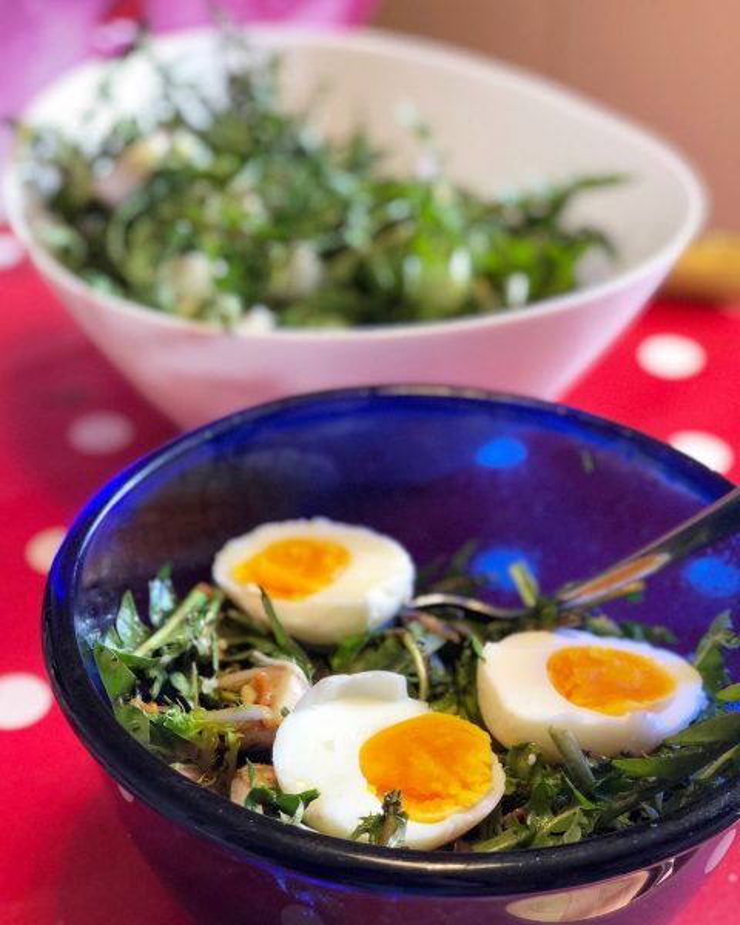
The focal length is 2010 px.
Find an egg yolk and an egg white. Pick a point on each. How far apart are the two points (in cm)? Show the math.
Egg yolk: at (429, 765), depth ≈ 45.2 cm
Egg white: at (546, 708), depth ≈ 47.2 cm
Gap across the image ≈ 3.0 cm
Depth gap = 47.2 - 45.2 = 2.0 cm
Straight-line distance = √(gap across the image² + depth gap²) = √(3.0² + 2.0²) = 3.6 cm
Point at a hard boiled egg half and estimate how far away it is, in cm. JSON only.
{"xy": [384, 760], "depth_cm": 45.6}
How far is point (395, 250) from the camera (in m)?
0.68
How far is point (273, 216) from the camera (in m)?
0.70
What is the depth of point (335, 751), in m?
0.46
